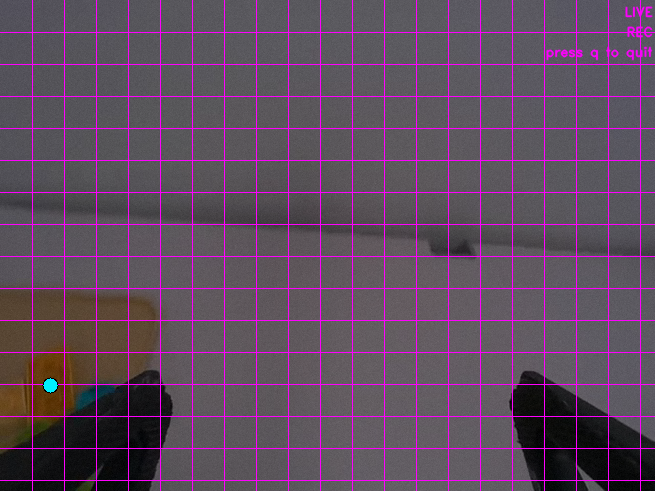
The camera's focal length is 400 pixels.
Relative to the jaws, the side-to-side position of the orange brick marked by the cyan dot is 0.242 m to the left.
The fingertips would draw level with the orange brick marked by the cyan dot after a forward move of 0.180 m.
